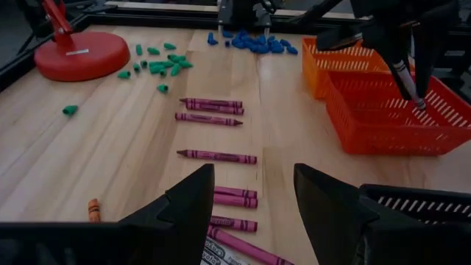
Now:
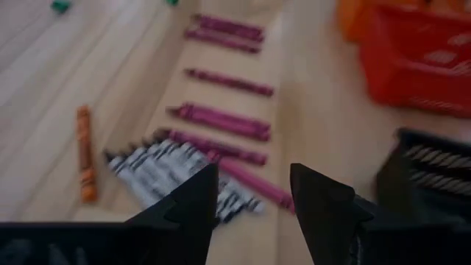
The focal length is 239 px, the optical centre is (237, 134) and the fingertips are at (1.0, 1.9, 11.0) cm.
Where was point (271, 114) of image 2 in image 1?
[256, 181]
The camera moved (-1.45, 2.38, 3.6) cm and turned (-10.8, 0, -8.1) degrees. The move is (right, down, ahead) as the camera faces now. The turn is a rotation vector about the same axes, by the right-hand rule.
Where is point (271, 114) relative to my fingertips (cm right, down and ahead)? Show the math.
In image 1: (256, 181)
Lens distortion: small
Without the rotation = (256, 181) rotated by (10.8, 0, 8.1) degrees = (252, 138)
Parallax in y = 138 - 114 = 24 px
Pixels from centre = 138 - 134 = 4 px
Depth = (focal length * move down - pixels from centre * move ahead) / parallax = (239 * 2.38 - 4 * 3.6) / 24 = (568.82 - 14.4) / 24 = 554.42 / 24 = 23.1 cm
Right of the camera = (x - centre x) * depth / focal length = (271 - 237) * 23.1 / 239 = 3.3 cm
Down from the camera = (y - centre y) * depth / focal length = (114 - 134) * 23.1 / 239 = -1.9 cm
From the fingertips = (right, down, depth) - fingertips = (3.3, -1.9, 23.1) - (1.0, 1.9, 11.0) = (2.3, -3.8, 12.1) cm
Between the fingers? no
